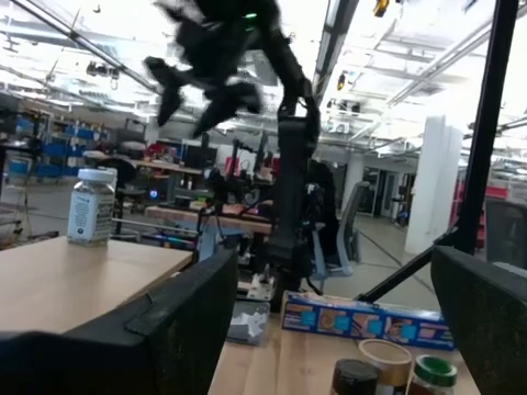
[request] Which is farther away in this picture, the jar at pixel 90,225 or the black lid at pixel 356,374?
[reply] Out of the jar at pixel 90,225 and the black lid at pixel 356,374, the one further from the camera is the jar.
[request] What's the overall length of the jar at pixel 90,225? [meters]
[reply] Measured end to end, the jar at pixel 90,225 is approximately 0.109 m.
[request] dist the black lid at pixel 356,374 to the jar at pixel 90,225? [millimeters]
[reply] The Euclidean distance from the black lid at pixel 356,374 to the jar at pixel 90,225 measures 408 mm.
